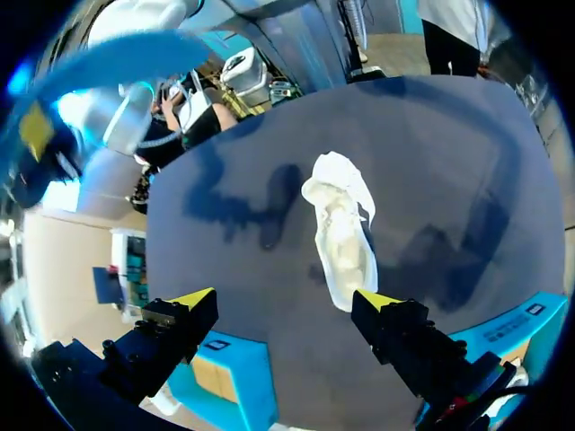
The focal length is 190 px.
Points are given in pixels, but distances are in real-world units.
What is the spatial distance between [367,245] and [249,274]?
296mm

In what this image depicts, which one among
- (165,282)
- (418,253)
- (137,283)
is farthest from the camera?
(137,283)

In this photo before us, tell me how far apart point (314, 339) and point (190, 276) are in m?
0.428

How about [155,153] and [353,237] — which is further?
[155,153]

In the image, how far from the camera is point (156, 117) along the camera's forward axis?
1.018 m

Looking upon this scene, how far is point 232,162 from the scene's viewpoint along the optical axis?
52.8 centimetres

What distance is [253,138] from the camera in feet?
1.665

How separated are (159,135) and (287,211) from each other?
1119 millimetres

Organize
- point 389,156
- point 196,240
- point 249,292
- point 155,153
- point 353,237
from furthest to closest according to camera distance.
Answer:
point 155,153
point 196,240
point 249,292
point 389,156
point 353,237

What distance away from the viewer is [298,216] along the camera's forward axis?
0.411 m

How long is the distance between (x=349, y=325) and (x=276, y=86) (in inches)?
51.58

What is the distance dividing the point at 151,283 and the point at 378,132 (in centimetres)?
100.3

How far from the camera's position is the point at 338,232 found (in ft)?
0.895

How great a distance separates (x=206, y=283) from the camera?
19.98 inches

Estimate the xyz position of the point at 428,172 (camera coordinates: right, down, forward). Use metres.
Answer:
(0.290, -0.096, 0.299)

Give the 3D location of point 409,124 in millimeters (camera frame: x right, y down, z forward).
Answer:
(281, -218, 325)

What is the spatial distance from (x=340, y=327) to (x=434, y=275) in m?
0.216

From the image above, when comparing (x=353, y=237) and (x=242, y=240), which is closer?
(x=353, y=237)

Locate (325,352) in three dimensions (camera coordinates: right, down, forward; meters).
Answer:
(0.087, 0.287, 0.333)

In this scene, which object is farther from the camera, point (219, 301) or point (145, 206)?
point (145, 206)

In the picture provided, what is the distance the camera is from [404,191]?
1.049 ft

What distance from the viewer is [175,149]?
3.483 ft

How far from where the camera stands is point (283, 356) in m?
0.371
